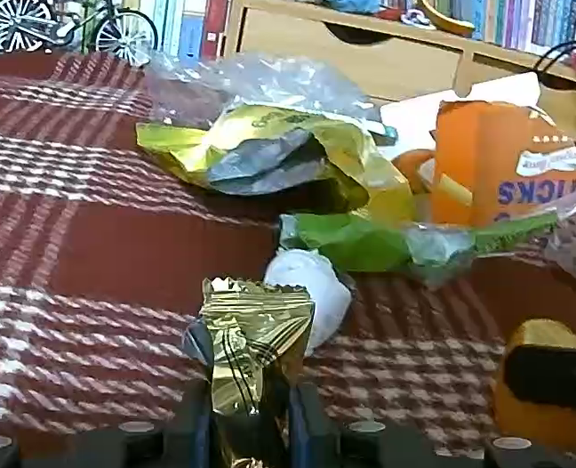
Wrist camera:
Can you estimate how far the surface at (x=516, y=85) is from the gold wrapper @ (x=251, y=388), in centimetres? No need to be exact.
37
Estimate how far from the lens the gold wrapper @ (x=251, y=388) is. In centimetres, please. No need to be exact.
14
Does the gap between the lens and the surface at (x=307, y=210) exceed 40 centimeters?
no
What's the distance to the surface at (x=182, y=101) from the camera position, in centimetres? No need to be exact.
43
